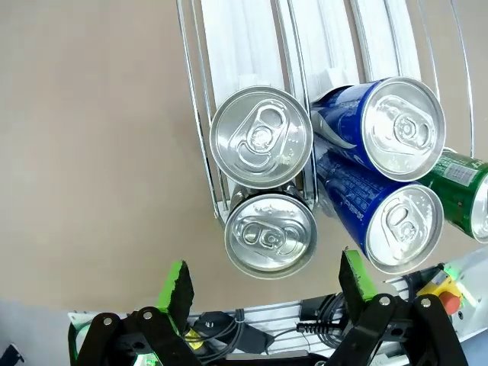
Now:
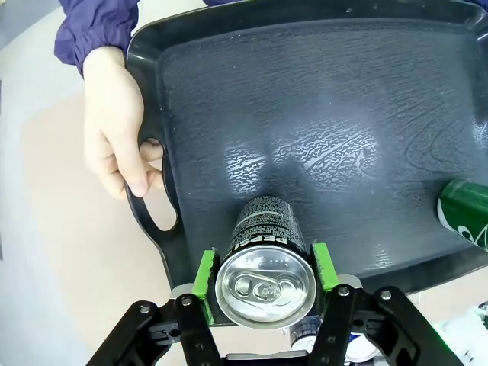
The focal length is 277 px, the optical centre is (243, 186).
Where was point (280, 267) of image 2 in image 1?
moved
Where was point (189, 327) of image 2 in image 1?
on the gripper
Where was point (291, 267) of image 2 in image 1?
moved
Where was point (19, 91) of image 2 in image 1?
out of view
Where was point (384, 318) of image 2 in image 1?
on the gripper
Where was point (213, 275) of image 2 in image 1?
on the gripper
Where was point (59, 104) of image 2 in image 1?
out of view
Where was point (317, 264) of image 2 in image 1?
on the gripper
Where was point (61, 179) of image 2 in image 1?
out of view
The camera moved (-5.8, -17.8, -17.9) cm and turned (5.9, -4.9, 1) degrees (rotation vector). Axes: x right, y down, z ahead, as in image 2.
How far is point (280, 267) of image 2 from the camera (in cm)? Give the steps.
In image 1: it moved, so can't triangulate
Estimated depth ≈ 13.0 cm
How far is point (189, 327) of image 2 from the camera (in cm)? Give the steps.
In image 1: it moves with the camera, so can't triangulate
Estimated depth ≈ 9.2 cm
